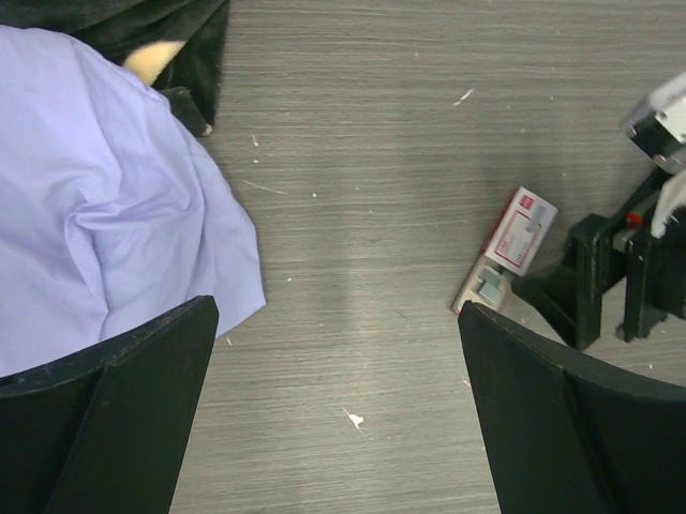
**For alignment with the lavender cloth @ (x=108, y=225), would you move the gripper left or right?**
left

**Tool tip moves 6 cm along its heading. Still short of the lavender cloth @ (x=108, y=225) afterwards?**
yes

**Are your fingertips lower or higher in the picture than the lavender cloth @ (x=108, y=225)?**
lower

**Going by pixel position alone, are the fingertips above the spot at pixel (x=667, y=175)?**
no

